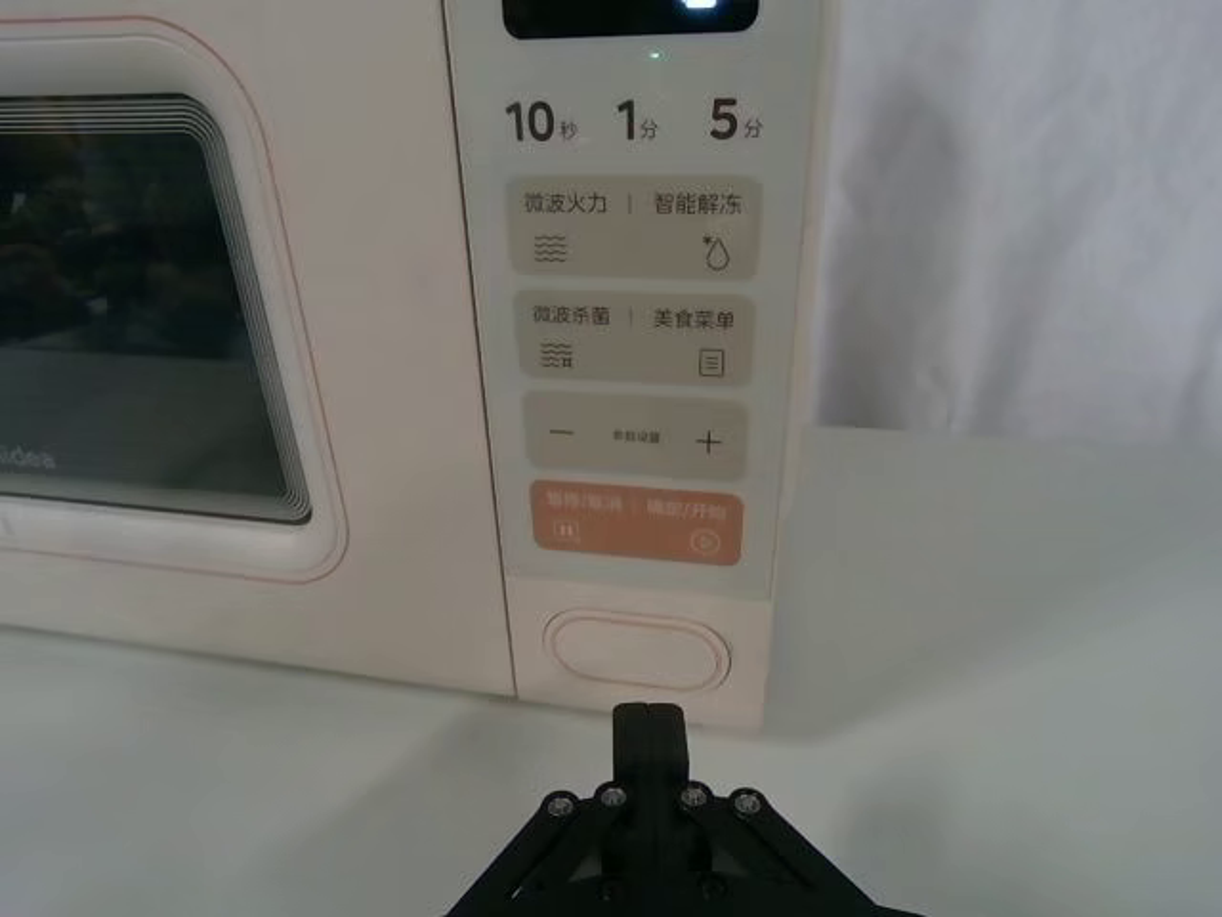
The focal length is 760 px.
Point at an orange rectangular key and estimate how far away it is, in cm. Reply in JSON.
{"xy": [644, 526], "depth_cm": 21.0}
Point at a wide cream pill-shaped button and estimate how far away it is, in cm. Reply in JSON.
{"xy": [640, 652], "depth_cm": 23.2}
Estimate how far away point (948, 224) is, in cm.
47.8
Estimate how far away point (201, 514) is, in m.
0.253
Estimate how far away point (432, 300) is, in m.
0.192
